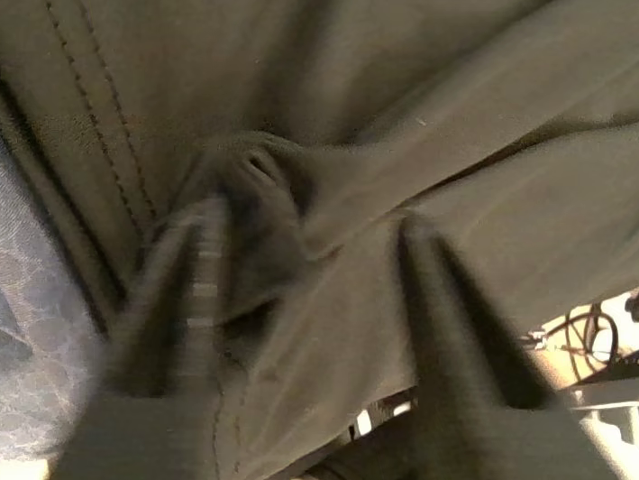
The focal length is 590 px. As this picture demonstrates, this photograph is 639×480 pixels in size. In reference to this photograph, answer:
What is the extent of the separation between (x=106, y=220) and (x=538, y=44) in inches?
5.44

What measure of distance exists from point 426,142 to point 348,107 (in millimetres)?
27

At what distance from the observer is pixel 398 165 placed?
0.537 ft

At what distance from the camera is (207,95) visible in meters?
0.136

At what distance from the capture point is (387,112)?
162mm

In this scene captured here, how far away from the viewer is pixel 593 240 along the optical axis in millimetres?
249

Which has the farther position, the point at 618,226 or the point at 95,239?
the point at 618,226

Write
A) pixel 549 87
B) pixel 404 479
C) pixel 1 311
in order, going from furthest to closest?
pixel 404 479, pixel 549 87, pixel 1 311

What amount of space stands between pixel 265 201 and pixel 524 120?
3.96 inches

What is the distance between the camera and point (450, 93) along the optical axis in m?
0.164

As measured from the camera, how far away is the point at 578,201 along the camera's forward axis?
0.234 metres

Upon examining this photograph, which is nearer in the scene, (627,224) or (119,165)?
(119,165)

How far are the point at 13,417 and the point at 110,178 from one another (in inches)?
2.48

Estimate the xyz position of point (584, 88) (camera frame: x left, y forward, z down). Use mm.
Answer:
(-89, 208, -51)

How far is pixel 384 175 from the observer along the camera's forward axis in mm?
161

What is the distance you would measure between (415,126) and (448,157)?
0.023 metres

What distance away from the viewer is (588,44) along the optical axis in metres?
0.200

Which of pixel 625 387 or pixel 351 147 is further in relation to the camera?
pixel 625 387

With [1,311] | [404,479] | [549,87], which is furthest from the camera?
[404,479]

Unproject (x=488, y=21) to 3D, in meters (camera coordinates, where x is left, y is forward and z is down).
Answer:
(-0.049, 0.179, -0.065)

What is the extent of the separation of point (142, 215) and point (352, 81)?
0.213ft

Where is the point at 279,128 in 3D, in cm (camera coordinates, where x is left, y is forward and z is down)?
(1.0, 14.8, -2.8)

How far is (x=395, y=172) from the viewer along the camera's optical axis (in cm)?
16.4
